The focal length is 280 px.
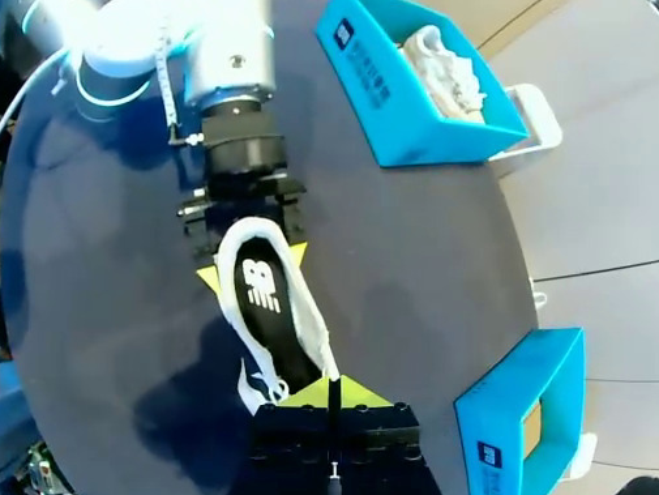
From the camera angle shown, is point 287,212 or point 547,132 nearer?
point 287,212

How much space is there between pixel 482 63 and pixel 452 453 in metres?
0.79

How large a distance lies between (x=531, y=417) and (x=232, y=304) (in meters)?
0.72

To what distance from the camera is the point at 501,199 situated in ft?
1.76

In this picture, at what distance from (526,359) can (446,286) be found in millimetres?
230

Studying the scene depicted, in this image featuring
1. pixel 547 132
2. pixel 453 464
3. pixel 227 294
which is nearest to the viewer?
pixel 227 294

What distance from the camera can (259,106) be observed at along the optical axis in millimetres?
241

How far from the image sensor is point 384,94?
0.36 metres

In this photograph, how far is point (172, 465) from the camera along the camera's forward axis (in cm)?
22.1

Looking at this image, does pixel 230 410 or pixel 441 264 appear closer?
pixel 230 410

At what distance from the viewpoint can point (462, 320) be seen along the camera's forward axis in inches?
16.38

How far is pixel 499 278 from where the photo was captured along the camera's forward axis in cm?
47.4

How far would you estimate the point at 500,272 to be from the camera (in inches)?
18.87

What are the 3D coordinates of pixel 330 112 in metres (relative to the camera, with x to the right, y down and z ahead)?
(0.001, -0.222, 0.415)

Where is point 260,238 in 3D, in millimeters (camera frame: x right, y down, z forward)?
(-73, -10, 287)

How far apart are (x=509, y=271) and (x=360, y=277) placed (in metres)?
0.36

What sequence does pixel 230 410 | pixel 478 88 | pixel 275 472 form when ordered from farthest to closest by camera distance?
pixel 478 88, pixel 230 410, pixel 275 472

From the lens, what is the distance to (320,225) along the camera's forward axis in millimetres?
363

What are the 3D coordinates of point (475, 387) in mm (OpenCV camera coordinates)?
(258, 240, 388)

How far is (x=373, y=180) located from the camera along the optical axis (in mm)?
411

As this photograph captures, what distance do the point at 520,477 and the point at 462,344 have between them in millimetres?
269

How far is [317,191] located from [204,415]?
32.6cm

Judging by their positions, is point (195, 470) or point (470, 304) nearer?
point (195, 470)
